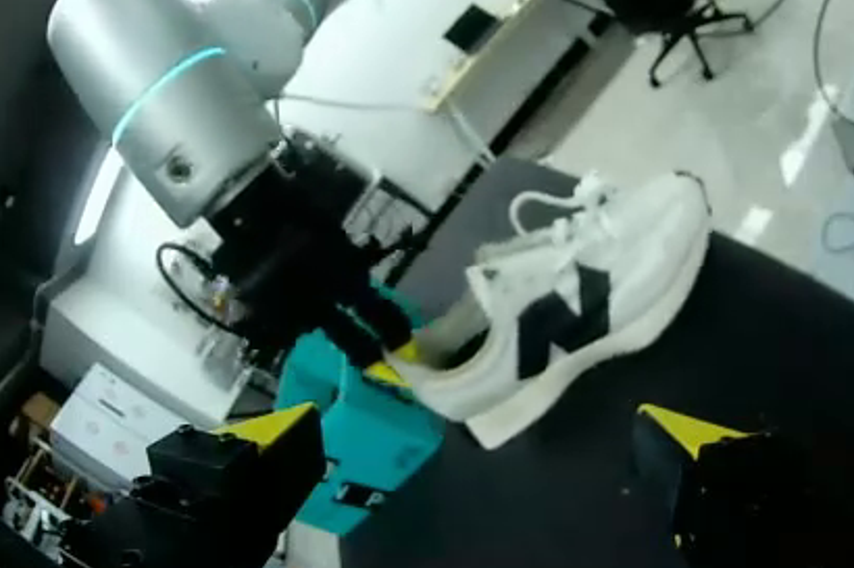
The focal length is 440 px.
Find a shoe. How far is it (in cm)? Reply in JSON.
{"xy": [578, 294], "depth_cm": 31.4}
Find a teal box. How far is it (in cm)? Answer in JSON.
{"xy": [380, 435], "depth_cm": 51.6}
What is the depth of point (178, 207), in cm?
21.4
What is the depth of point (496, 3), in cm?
293.7
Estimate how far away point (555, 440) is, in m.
0.41
